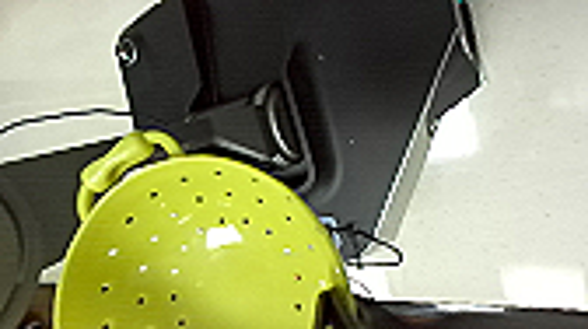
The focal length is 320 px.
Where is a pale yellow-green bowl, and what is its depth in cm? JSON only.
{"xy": [197, 257], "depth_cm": 15.8}
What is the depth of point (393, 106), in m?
0.420
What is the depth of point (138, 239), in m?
0.151
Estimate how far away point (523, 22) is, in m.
0.585
